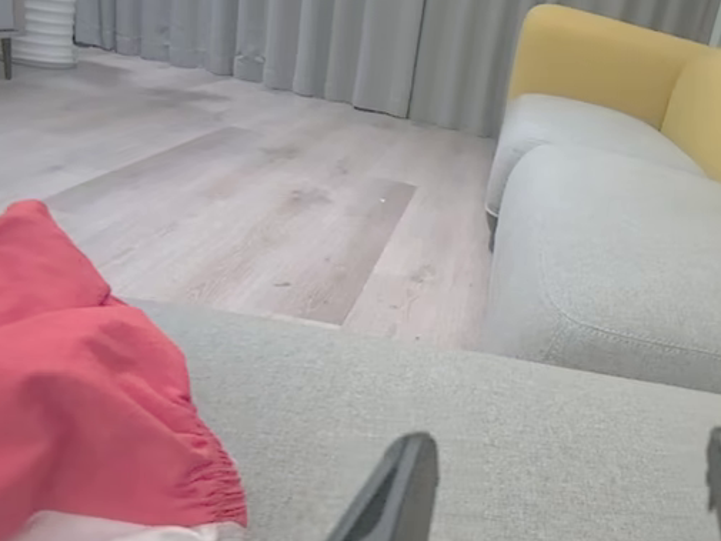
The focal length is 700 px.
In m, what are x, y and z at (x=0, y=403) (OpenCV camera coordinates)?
(-0.106, 0.042, 0.243)

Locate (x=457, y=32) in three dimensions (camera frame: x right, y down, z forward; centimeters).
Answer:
(50.0, -119.1, 374.1)

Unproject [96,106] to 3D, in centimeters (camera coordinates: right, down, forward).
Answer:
(-86.3, -54.0, 283.4)

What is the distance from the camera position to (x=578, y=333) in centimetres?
68.7

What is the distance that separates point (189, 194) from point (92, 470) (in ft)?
6.01

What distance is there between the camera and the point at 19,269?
11.57 inches

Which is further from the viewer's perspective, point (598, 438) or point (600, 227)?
point (600, 227)

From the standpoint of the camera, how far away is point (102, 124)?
2.62 metres

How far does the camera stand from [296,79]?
3.94m

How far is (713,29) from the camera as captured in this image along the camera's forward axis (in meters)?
3.43

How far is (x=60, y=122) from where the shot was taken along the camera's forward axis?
255.0 centimetres

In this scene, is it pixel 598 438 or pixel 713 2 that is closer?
pixel 598 438

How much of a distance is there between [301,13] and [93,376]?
3.80m

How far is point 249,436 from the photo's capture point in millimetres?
363

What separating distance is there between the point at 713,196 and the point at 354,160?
63.42 inches

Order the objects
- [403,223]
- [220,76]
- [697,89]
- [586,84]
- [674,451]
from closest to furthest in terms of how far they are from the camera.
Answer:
[674,451], [403,223], [697,89], [586,84], [220,76]

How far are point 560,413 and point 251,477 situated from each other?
0.608 ft

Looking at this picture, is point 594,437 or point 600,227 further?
point 600,227

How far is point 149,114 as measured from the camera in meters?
2.87

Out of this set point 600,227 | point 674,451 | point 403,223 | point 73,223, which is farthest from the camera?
point 403,223

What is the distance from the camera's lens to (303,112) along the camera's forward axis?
3510 millimetres

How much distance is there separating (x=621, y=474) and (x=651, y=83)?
2744mm

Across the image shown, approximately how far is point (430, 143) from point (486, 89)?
2.111 ft
